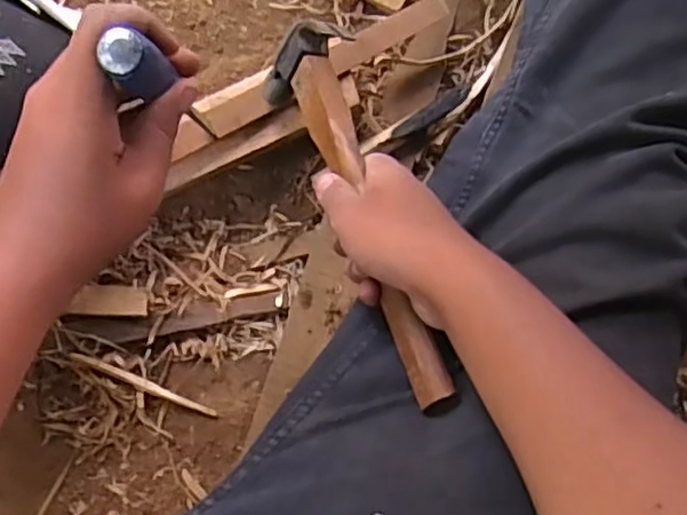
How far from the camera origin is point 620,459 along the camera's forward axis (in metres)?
0.291

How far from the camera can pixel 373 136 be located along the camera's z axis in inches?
24.30

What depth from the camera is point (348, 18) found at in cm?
63.7

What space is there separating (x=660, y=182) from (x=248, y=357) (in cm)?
34.5

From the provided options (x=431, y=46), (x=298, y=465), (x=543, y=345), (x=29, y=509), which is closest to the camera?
(x=543, y=345)

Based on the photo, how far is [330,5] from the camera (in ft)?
2.067

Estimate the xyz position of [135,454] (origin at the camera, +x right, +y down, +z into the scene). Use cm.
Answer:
(-16.7, 15.8, 57.9)

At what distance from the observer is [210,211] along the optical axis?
0.603 metres

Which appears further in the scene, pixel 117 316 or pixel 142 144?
pixel 117 316

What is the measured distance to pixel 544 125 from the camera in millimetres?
506

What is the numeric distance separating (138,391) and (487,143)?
0.330 m

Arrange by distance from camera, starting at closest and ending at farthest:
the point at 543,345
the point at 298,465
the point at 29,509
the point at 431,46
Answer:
the point at 543,345 < the point at 298,465 < the point at 29,509 < the point at 431,46

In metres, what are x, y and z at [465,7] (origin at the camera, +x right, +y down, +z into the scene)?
(0.110, -0.225, 0.655)

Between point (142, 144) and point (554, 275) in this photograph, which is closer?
point (142, 144)

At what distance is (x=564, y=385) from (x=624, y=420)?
0.028 metres

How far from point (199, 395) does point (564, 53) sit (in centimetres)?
38.9

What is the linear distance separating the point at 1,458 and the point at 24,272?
0.309m

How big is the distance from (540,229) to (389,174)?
0.098 meters

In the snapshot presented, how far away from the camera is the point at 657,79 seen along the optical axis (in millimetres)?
508

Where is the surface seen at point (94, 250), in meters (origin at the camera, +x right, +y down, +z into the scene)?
(-0.120, -0.004, 0.347)

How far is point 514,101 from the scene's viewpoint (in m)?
0.521

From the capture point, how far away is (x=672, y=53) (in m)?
0.515

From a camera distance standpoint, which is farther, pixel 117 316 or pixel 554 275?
pixel 117 316
